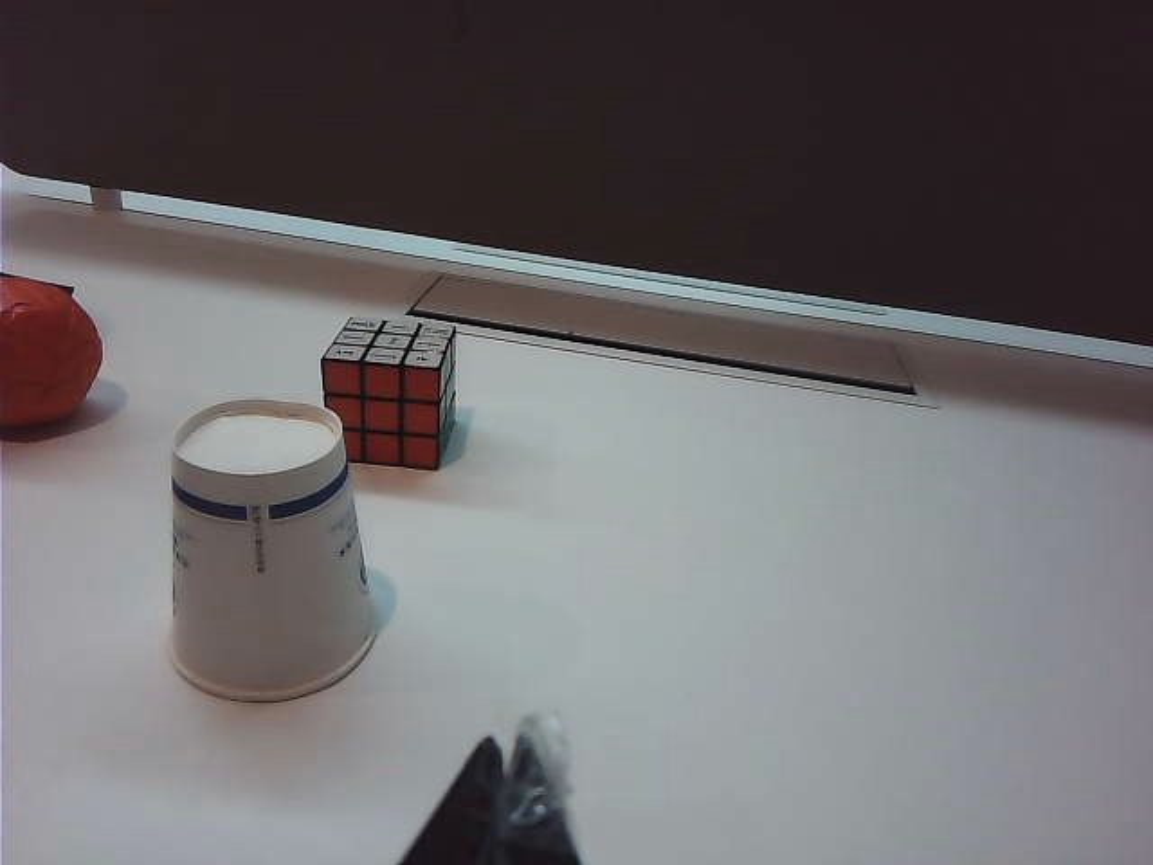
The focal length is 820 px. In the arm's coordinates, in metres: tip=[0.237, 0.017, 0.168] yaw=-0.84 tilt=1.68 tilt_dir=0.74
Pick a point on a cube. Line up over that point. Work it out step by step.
Cube: at (386, 368)
Spot straight below the gripper: below the image
Gap right in the image ~ -0.086 m
Gap up in the image ~ 0.298 m
Image right, in the arm's axes = (cos(yaw), sin(yaw)) = (cos(-0.84), sin(-0.84)) = (0.667, -0.745)
Image up, in the arm's axes = (-sin(yaw), cos(yaw)) = (0.745, 0.667)
Move = gap right * image right + gap up * image up = -0.086 * (0.667, -0.745) + 0.298 * (0.745, 0.667) = (0.165, 0.263) m
Goal = tip + move = (0.237, 0.017) + (0.165, 0.263) = (0.402, 0.280) m
Distance to move = sqrt(0.165**2 + 0.263**2) = 0.310 m
Lined up before the move (within 0.02 m)? 0.310 >= 0.02, so no
